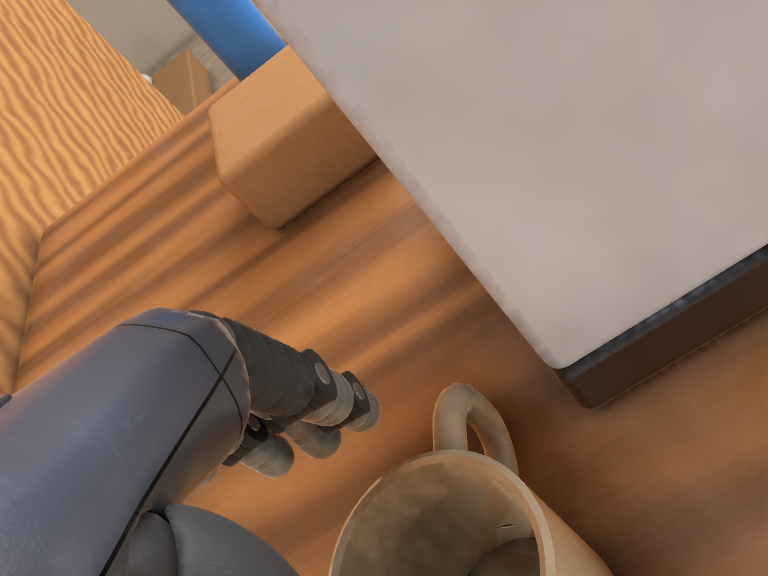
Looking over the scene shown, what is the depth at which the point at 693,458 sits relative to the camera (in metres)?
0.239

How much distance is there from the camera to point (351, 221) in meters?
0.422

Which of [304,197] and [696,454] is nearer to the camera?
[696,454]

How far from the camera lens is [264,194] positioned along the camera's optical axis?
0.432 metres

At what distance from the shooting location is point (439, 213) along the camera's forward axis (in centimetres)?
18.1

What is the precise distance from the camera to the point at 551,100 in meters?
0.167

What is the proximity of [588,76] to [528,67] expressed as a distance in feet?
0.055

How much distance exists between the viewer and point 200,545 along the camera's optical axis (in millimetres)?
93

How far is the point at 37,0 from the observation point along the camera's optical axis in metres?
1.050

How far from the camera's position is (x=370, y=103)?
0.507 ft

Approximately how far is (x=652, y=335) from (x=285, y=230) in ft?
0.897

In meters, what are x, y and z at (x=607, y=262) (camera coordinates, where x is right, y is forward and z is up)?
(0.069, 0.211, 0.008)

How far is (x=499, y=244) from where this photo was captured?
0.194m

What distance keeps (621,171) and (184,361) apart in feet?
0.425

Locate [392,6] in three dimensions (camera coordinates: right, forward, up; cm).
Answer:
(0.2, 14.1, 5.8)

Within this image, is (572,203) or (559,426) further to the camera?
(559,426)

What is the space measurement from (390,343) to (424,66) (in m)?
0.211

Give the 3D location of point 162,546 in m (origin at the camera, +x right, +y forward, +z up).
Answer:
(-0.030, 0.091, -0.035)

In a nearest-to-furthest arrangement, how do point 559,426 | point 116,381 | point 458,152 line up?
point 116,381, point 458,152, point 559,426

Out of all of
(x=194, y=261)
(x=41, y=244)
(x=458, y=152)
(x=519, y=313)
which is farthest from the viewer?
(x=41, y=244)

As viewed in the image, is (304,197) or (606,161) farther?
(304,197)

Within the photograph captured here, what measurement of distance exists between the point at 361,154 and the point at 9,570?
14.91 inches

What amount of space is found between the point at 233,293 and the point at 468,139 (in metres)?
0.308
